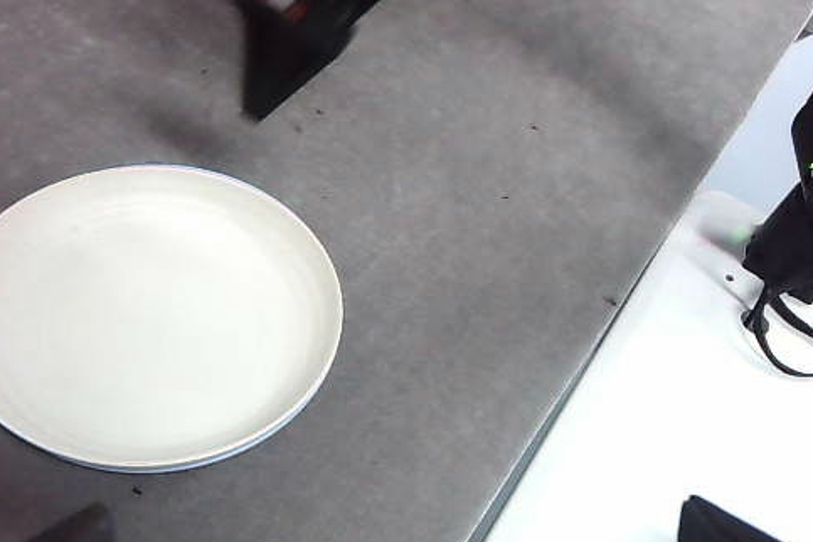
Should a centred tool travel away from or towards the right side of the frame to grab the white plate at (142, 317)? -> Away from.
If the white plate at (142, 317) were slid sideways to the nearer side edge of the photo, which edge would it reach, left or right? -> Left.
